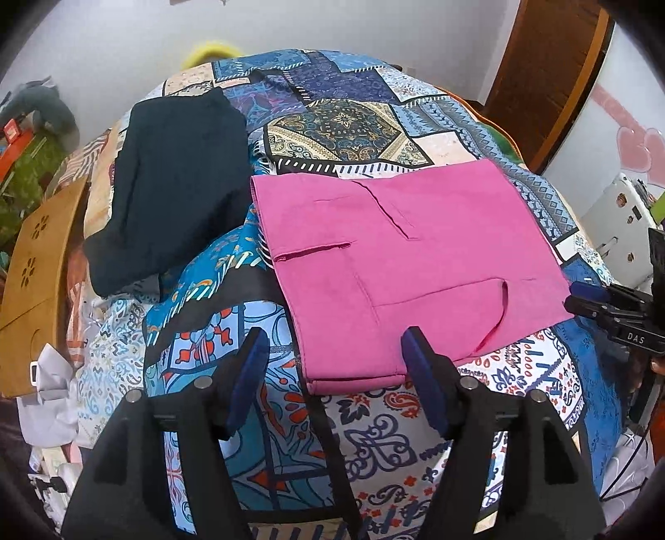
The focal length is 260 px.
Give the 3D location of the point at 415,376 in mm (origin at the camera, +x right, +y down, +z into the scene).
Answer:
(33, 44, 92)

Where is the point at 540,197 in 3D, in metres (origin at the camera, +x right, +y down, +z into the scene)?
(0.311, -0.105, 0.279)

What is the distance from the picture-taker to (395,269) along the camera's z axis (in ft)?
0.516

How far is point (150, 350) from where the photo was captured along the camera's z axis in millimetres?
189

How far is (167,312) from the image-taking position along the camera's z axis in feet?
0.676

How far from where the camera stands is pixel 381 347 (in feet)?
0.387

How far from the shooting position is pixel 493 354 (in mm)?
114

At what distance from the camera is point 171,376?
128 millimetres

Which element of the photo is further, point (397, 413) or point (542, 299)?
point (542, 299)

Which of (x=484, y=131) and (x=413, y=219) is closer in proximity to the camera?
(x=413, y=219)

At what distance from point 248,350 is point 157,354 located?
145mm

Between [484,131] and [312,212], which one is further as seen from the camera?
[484,131]

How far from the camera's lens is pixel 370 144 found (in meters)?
0.330

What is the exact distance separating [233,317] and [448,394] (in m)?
0.115

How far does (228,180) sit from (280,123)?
0.483ft

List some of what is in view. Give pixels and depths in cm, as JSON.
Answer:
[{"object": "dark garment", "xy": [175, 182], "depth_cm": 25.8}, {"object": "patchwork quilt", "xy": [366, 432], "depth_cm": 9.0}]

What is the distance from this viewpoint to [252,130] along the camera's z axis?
35.7 centimetres

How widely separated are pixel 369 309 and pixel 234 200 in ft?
0.582
